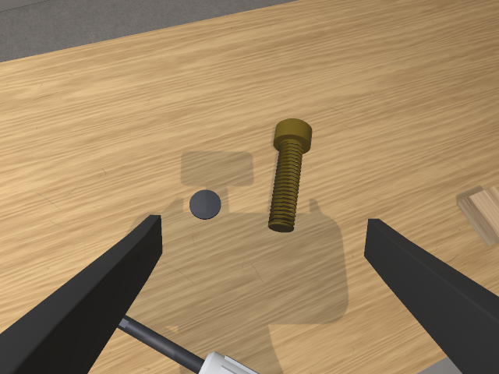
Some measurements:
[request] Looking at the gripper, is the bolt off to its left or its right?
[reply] right
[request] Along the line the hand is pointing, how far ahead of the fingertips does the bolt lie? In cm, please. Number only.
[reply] 10.6
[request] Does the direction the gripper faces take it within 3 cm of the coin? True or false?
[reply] False.
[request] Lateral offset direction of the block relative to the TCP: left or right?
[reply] right
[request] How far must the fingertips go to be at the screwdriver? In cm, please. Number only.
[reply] 10.6
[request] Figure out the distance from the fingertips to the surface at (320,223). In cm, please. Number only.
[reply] 12.3
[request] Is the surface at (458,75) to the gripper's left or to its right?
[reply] right
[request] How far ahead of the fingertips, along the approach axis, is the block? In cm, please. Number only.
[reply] 10.4
